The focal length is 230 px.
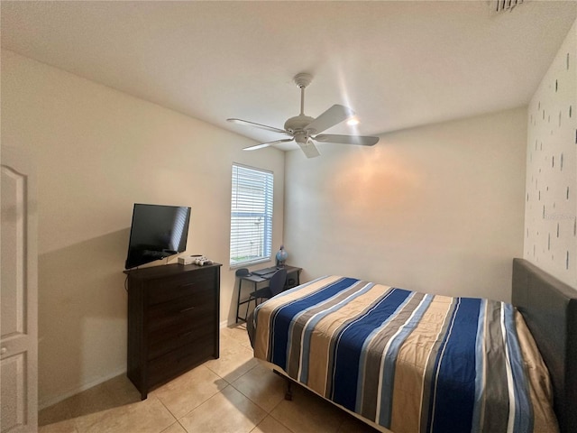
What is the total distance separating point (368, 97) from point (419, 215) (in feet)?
4.99

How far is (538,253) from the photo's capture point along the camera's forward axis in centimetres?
178

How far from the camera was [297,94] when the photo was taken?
2.08 meters

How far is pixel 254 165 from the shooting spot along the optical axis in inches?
135

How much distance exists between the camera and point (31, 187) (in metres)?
1.33

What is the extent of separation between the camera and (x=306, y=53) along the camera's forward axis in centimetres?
154

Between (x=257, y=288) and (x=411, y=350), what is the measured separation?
2.48m

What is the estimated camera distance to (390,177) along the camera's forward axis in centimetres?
294

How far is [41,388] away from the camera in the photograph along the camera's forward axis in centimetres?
173

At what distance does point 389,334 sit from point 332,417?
80 cm

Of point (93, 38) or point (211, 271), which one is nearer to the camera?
point (93, 38)

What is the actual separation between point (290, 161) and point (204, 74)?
2.22 m

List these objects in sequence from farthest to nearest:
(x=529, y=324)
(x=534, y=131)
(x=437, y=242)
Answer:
1. (x=437, y=242)
2. (x=534, y=131)
3. (x=529, y=324)

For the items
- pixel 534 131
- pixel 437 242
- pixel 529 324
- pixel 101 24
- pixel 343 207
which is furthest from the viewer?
pixel 343 207

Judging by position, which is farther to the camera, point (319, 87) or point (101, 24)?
point (319, 87)

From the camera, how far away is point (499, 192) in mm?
2322

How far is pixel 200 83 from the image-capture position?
1944mm

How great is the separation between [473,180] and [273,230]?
273 cm

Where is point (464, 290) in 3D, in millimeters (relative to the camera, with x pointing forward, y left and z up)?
(2480, -1937, -808)

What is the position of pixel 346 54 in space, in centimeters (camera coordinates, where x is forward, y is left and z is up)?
(155, -40, 111)

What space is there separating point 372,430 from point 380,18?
2653 mm

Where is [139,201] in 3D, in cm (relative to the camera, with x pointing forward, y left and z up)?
(224, 148, 15)

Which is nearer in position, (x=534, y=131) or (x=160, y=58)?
(x=160, y=58)
